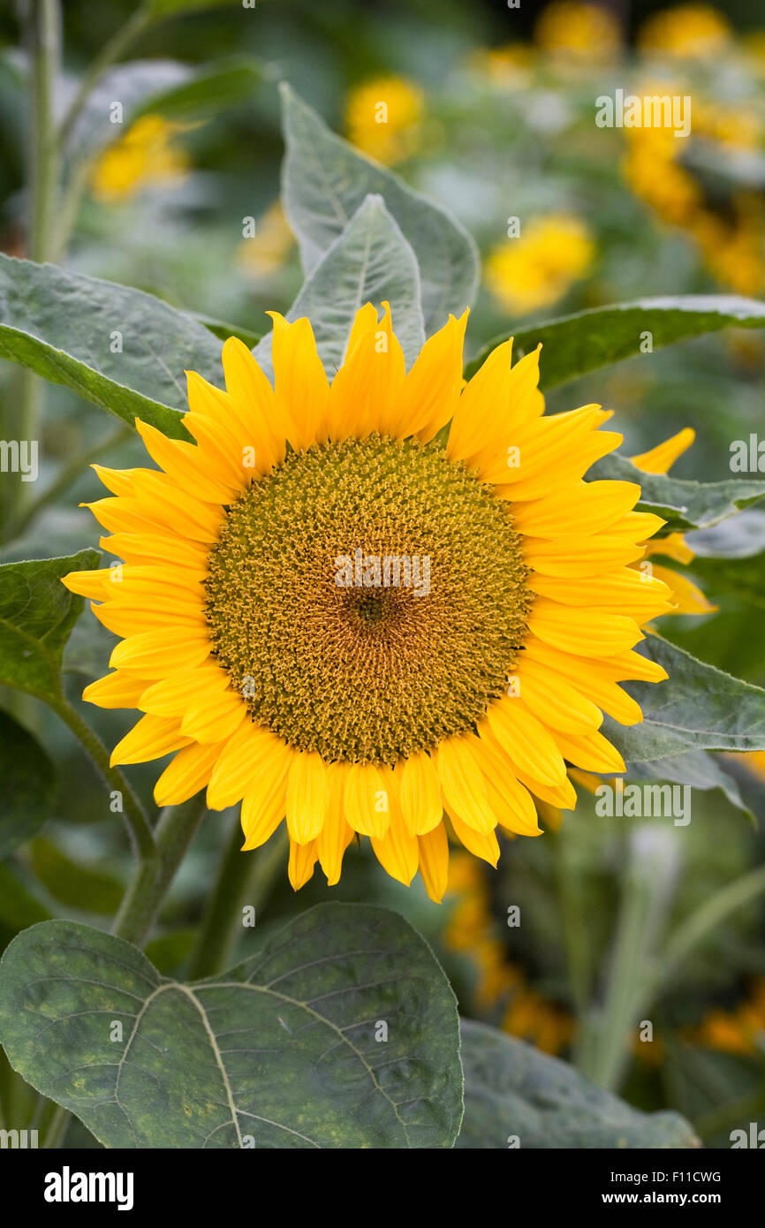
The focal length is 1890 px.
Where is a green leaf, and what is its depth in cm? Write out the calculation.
Pixel: (342, 195)
Edge pixels: (283, 114), (472, 296)
Apparent size = sqrt((472 - 283)^2 + (296 - 114)^2) = 262 px
Real size ≈ 9.0 cm
Depth = focal length * real size / apparent size = 1890 * 9.0 / 262 = 64.9 cm
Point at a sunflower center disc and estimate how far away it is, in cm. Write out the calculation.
Pixel: (364, 602)
Edge pixels: (327, 759), (408, 440)
Apparent size = sqrt((408 - 327)^2 + (759 - 440)^2) = 329 px
Real size ≈ 9.8 cm
Depth = focal length * real size / apparent size = 1890 * 9.8 / 329 = 56.3 cm
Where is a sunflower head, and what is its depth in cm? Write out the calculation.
Pixel: (374, 598)
Edge pixels: (65, 579), (660, 613)
Apparent size = sqrt((660 - 65)^2 + (613 - 579)^2) = 596 px
Real size ≈ 17.4 cm
Depth = focal length * real size / apparent size = 1890 * 17.4 / 596 = 55.2 cm
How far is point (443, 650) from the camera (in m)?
0.565
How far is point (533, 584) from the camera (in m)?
0.561
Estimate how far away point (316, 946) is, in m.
0.581
